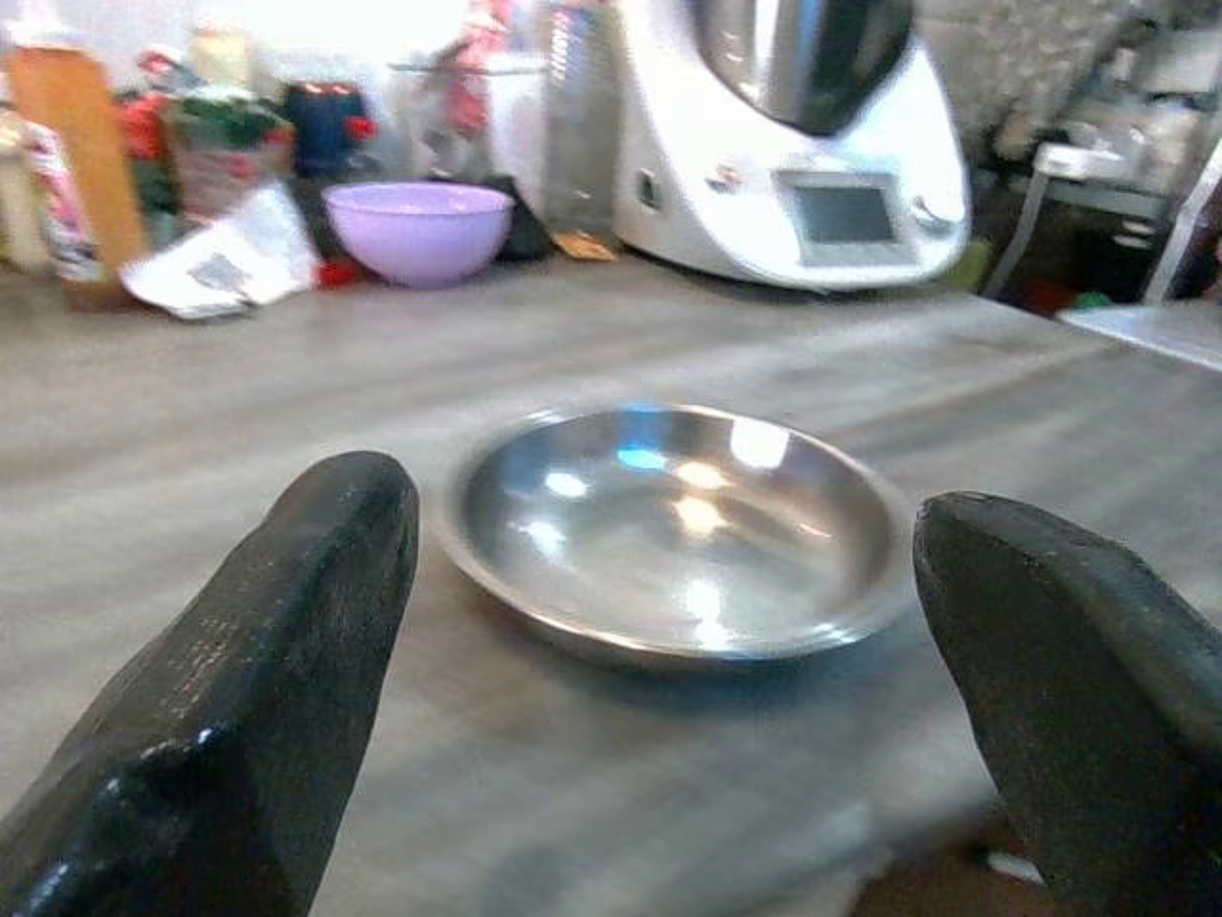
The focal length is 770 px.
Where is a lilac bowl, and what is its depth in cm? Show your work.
Position in the image: (413, 228)
Endpoints: (337, 234), (506, 234)
Size in pixels = 506 - 337 = 169 px
True size ~ 13.0 cm
Distance from the camera = focal length * true size / size in pixels = 770 * 13.0 / 169 = 59.2 cm
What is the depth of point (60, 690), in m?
0.217
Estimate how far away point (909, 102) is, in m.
0.710
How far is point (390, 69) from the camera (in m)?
0.686
